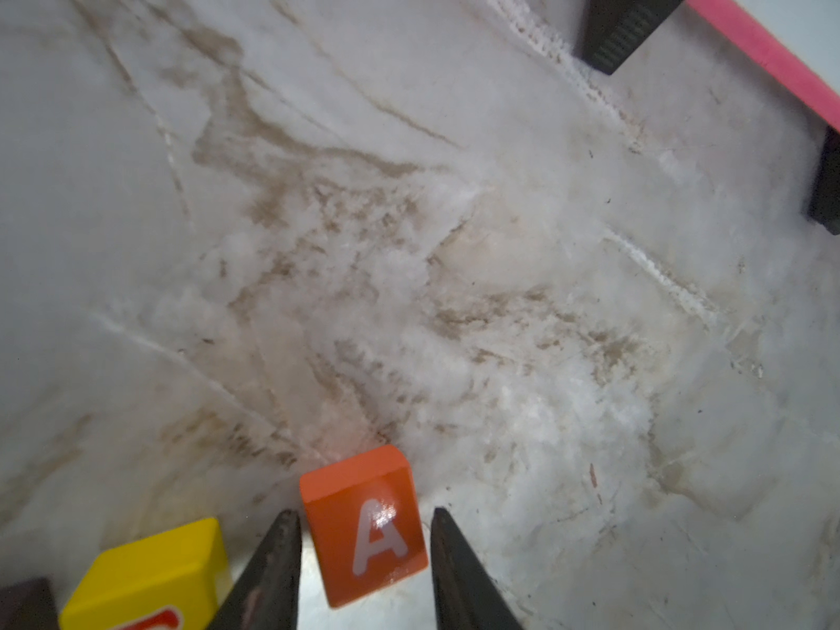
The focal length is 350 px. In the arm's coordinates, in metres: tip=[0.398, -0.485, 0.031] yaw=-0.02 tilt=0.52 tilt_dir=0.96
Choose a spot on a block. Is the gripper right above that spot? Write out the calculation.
Block: at (362, 534)
Where the gripper would land: (369, 527)
Gap right in the image ~ -0.004 m
Gap up in the image ~ 0.003 m
Image right, in the arm's axes = (cos(yaw), sin(yaw)) = (cos(-0.02), sin(-0.02)) = (1.000, -0.020)
Image up, in the arm's axes = (-sin(yaw), cos(yaw)) = (0.020, 1.000)
Move = gap right * image right + gap up * image up = -0.004 * (1.000, -0.020) + 0.003 * (0.020, 1.000) = (-0.004, 0.003) m
Target = tip + move = (0.398, -0.485) + (-0.004, 0.003) = (0.394, -0.482) m
Distance to move = sqrt((-0.004)**2 + 0.003**2) = 0.005 m
Lined up (within 0.02 m)? 0.005 < 0.02, so yes
